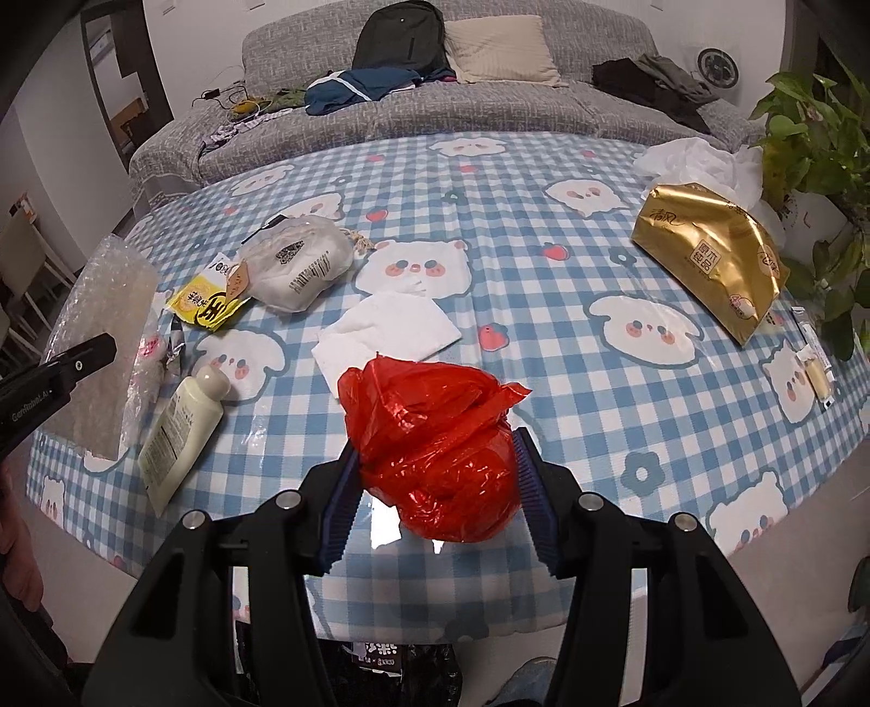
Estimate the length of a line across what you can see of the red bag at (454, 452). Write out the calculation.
Real span ≈ 5.1 cm
Opposite edges: (351, 442), (514, 458)
Span in the image = √((514 − 351)² + (458 − 442)²) = 164 px
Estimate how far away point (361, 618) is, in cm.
13.7
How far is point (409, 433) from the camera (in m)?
0.092
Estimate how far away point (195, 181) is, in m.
0.773
